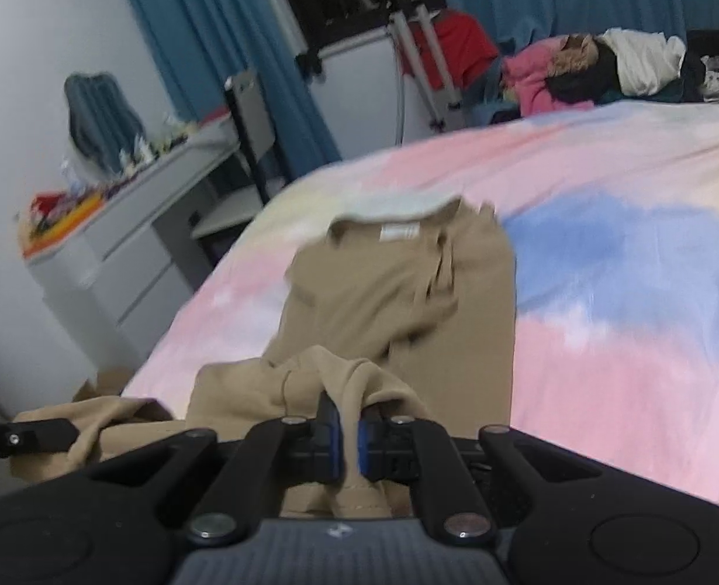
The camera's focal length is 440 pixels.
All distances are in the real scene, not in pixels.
Distance of the spot at (224, 156) relative to the spot at (498, 44)?
4.3 feet
If I'm looking through this camera, how far away is the spot at (224, 156)?
6.2 feet
Depth ordering question: the spot at (566, 265) in front of the spot at (225, 174) relative to the camera? Write 1 for yes and 0 for no.
1
Depth of the spot at (498, 44) from the viewer?
5.1 feet
The spot at (336, 257) is how far from the camera?
2.1 feet
Depth comparison between the spot at (640, 6) and the spot at (580, 272): which is farther?
the spot at (640, 6)
